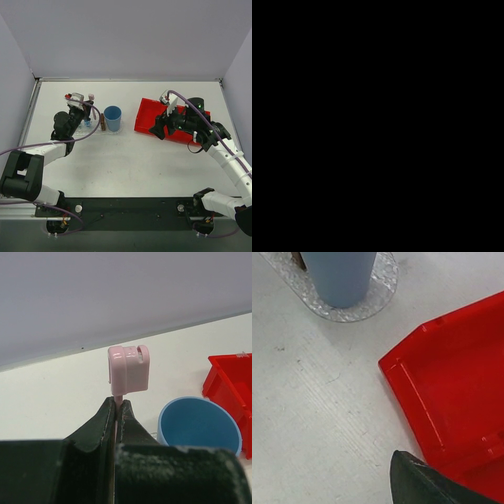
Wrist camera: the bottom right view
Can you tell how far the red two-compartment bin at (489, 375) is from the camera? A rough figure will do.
42 centimetres
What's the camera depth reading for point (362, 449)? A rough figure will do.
39 centimetres
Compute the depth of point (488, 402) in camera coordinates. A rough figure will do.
41 centimetres
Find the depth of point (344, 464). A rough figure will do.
38 centimetres
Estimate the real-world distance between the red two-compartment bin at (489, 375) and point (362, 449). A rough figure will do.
16 centimetres
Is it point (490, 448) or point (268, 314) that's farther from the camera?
Point (268, 314)
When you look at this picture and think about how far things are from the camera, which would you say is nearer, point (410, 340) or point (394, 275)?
Point (410, 340)
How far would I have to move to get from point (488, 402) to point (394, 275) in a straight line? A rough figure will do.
18 centimetres
